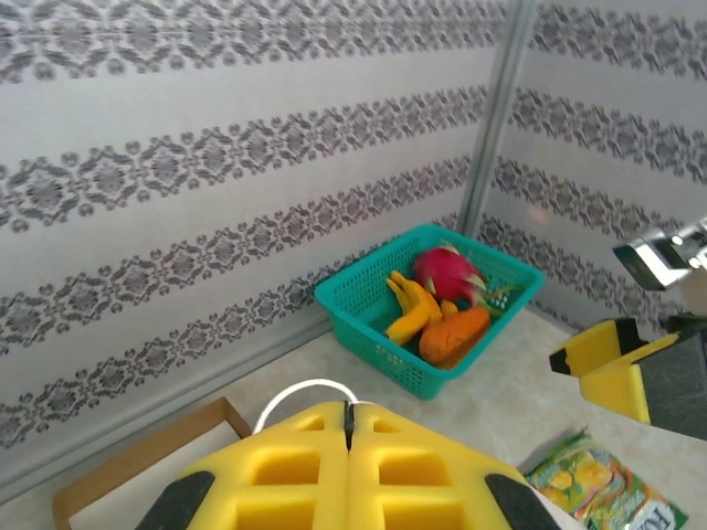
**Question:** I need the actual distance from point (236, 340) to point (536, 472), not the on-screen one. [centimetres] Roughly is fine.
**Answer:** In the real scene, point (236, 340) and point (536, 472) are separated by 47 cm, point to point.

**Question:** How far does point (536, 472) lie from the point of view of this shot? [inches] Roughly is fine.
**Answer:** The z-distance from the camera to point (536, 472) is 22 in.

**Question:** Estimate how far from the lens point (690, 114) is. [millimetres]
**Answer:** The z-distance from the camera to point (690, 114) is 631 mm.

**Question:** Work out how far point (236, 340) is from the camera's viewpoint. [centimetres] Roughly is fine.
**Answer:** Point (236, 340) is at a depth of 70 cm.

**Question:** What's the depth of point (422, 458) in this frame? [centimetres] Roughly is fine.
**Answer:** Along the camera's viewing axis, point (422, 458) is 7 cm out.

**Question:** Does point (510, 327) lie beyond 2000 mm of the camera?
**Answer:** No.

